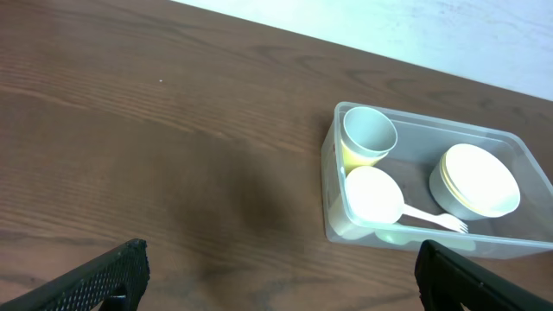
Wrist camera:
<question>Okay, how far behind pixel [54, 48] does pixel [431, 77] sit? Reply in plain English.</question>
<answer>In this image, pixel [431, 77] is behind pixel [54, 48] by roughly 20.1 centimetres.</answer>
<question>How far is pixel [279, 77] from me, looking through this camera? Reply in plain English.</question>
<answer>The depth of pixel [279, 77] is 56.0 centimetres.</answer>
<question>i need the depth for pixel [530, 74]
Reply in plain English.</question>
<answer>From where the picture was taken, pixel [530, 74] is about 68.5 centimetres away.</answer>
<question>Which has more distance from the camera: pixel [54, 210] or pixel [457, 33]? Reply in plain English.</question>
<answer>For pixel [457, 33] versus pixel [54, 210], the deeper object is pixel [457, 33].</answer>
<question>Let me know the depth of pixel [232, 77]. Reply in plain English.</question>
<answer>Measured from the camera, pixel [232, 77] is 53.1 centimetres away.</answer>
